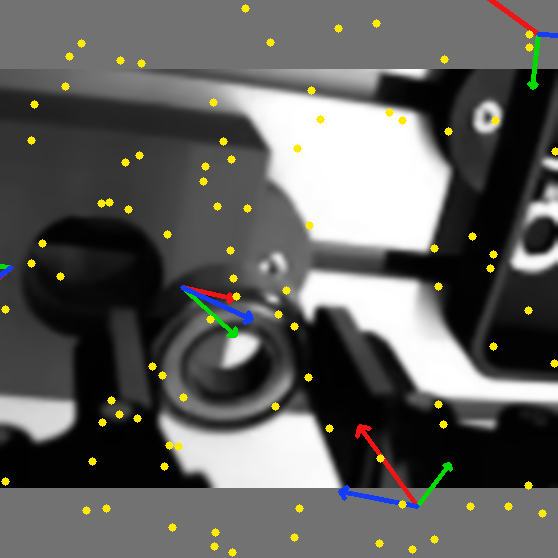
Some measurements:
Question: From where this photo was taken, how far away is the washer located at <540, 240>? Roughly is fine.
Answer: 264 millimeters

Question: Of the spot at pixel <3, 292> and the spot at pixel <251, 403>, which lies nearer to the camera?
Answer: the spot at pixel <251, 403>

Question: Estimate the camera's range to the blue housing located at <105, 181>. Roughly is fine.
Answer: 205 millimeters

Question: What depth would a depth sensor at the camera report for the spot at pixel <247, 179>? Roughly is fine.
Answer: 212 millimeters

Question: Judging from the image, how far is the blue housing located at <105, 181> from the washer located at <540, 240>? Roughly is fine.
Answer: 133 millimeters

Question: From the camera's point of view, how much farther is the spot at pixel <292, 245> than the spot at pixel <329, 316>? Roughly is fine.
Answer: 68 millimeters

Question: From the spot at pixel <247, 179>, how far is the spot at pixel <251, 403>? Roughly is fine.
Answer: 57 millimeters

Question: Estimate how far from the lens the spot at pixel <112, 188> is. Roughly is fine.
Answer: 206 millimeters

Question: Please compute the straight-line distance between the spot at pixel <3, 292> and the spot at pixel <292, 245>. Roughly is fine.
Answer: 77 millimeters

